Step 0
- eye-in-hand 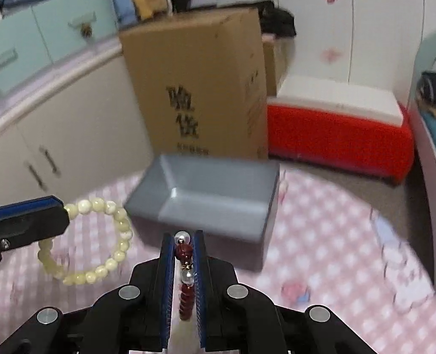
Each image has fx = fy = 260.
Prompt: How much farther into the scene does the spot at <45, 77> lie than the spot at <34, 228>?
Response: 0.623 meters.

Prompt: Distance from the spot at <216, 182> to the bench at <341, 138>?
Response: 1.051 meters.

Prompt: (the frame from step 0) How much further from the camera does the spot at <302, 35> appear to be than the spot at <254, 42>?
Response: 0.349 meters.

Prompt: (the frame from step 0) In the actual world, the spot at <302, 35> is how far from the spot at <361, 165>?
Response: 0.746 meters.

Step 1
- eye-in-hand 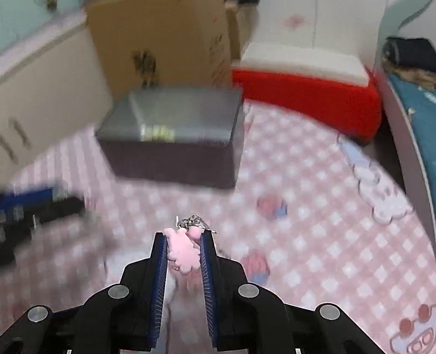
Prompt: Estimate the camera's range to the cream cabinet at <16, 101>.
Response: 0.620 meters.

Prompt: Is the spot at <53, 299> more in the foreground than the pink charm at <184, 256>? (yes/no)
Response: No.

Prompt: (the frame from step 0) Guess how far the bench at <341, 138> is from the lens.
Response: 1.161 meters.

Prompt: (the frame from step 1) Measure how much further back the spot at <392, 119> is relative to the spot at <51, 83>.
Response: 0.255 meters.

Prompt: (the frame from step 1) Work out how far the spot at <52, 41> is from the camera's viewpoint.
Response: 0.687 meters.

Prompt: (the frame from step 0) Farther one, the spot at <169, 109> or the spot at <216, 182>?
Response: The spot at <169, 109>.

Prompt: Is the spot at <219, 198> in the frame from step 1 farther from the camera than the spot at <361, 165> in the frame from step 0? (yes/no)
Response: No.

